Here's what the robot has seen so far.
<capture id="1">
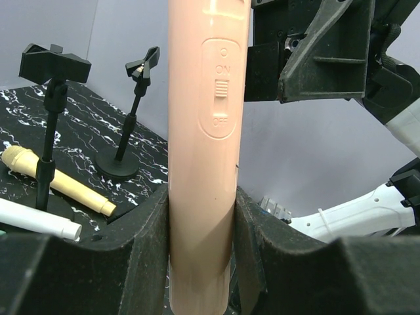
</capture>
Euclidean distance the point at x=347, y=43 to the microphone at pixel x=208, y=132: 0.138 m
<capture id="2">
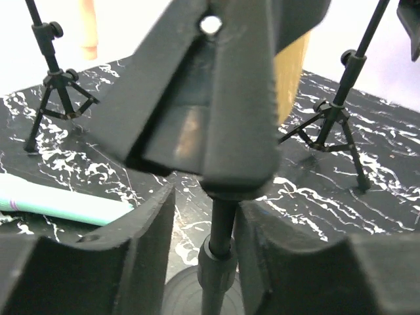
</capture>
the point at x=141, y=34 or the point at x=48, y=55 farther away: the point at x=141, y=34
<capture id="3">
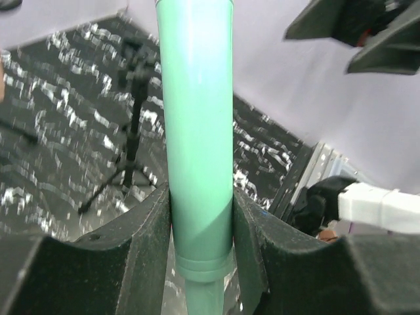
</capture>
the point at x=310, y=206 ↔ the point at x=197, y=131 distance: 0.448 m
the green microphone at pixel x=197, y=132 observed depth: 0.112 m
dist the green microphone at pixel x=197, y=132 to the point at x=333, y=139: 0.718 m
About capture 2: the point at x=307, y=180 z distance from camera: 0.389 m
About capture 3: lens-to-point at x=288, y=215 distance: 0.579 m
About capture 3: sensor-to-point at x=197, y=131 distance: 0.112 m
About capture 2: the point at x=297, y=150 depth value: 0.437 m
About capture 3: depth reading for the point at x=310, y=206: 0.495 m
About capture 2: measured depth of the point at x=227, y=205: 0.107 m
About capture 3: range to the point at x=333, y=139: 0.727 m
